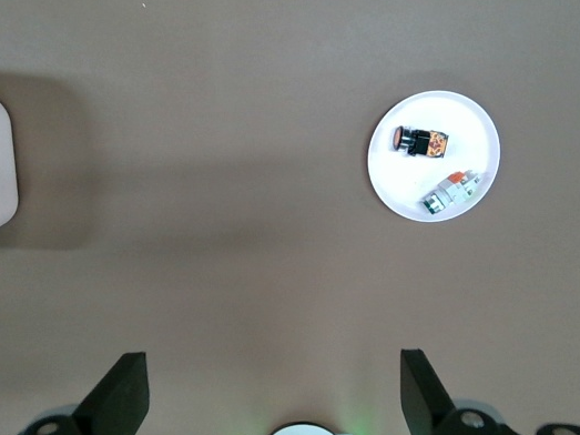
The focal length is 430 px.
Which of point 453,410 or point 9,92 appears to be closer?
point 453,410

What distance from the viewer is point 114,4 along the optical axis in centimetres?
56.6

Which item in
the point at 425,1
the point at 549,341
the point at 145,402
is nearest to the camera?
the point at 145,402

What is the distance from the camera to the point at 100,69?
1.936 feet

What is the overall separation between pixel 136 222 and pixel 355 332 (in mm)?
381

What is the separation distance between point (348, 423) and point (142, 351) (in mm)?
369

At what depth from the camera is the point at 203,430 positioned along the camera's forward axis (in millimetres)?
757

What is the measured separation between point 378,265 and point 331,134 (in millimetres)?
213

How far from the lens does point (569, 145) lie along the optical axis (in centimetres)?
59.3

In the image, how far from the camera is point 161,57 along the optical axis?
0.582 m

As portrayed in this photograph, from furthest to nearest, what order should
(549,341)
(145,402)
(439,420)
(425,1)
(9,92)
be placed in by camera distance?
(549,341) > (9,92) > (425,1) > (145,402) > (439,420)

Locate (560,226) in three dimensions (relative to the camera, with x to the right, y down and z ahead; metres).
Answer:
(0.405, 0.014, 0.627)

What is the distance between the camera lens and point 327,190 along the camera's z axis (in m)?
0.627

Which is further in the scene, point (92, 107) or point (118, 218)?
point (118, 218)

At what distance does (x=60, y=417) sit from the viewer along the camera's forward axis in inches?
4.45

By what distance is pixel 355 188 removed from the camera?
624mm

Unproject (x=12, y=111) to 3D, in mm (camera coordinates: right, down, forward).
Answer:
(-394, -151, 611)

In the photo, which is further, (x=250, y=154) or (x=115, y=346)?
(x=115, y=346)

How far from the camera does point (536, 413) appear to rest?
2.369 feet

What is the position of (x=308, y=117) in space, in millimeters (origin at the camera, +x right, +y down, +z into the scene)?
(27, -141, 598)

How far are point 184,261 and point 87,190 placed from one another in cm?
17.8

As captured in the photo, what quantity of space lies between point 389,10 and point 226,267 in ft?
1.427

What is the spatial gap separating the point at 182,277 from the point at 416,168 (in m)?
0.391
